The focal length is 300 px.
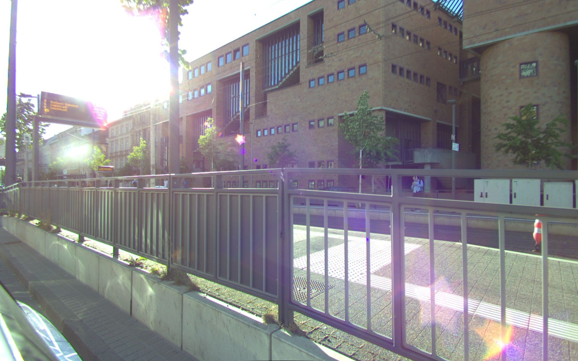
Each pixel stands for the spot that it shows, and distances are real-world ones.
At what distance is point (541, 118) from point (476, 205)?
16844 millimetres

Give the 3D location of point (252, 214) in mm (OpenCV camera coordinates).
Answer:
(-1645, 1724, 15332)

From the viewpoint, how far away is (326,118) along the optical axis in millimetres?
31476

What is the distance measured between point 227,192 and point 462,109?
142 feet

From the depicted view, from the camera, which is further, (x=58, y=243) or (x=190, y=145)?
(x=190, y=145)

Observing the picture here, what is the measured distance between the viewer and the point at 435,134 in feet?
108

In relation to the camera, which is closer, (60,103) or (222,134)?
(60,103)

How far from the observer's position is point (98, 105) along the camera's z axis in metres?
9.00

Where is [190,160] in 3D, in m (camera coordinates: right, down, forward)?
(-14.00, -2.68, 44.47)

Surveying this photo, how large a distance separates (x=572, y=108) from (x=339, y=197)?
2123 centimetres

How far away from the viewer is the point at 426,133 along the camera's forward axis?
3288 centimetres

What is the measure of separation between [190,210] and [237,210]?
2.79 m

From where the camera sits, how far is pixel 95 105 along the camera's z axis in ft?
29.4

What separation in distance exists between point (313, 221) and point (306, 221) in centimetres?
29

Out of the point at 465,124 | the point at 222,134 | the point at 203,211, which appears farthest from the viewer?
the point at 222,134

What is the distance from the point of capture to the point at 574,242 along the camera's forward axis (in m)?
7.13

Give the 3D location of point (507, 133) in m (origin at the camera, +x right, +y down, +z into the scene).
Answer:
(14.45, -2.88, 19.43)

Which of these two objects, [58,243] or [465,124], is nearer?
[58,243]

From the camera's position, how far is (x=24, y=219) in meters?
7.62

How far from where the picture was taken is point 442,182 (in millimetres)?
33076

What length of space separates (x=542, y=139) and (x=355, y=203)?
12.8 metres

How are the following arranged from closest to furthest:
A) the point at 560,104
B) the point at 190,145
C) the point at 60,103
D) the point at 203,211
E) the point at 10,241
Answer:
the point at 10,241 → the point at 60,103 → the point at 203,211 → the point at 560,104 → the point at 190,145

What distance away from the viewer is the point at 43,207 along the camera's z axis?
20.8 feet
